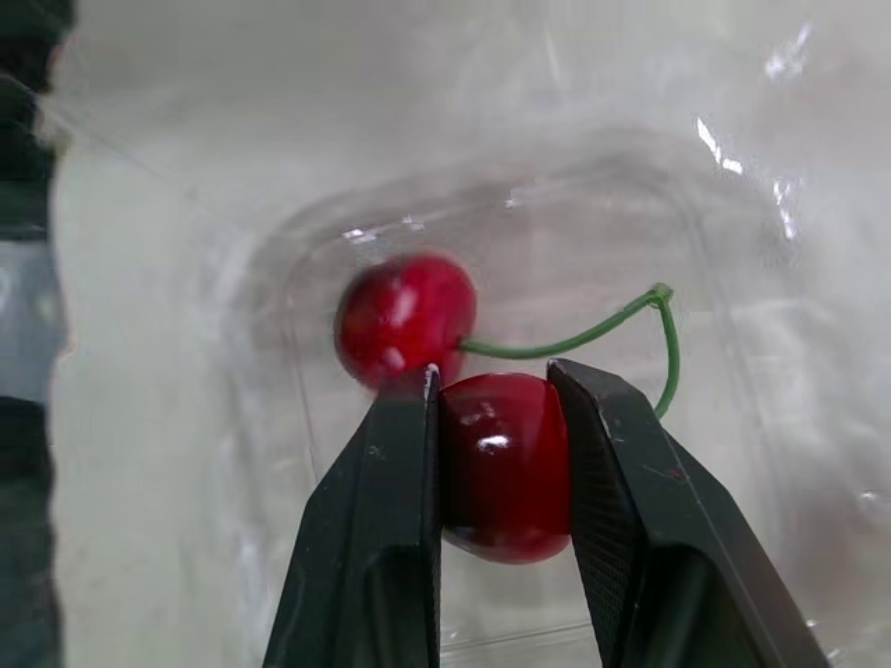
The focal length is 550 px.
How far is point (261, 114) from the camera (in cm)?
14.6
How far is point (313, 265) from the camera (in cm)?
14.0
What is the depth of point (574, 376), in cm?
8.6
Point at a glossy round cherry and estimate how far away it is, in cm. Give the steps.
Position in the image: (503, 425)
Opposite edges: (503, 375), (503, 562)
Size in the image = 562 - 375 = 187 px
Actual size ≈ 3.0 cm
Distance from the camera = focal length · actual size / size in the image = 550 · 3.0 / 187 = 8.8 cm
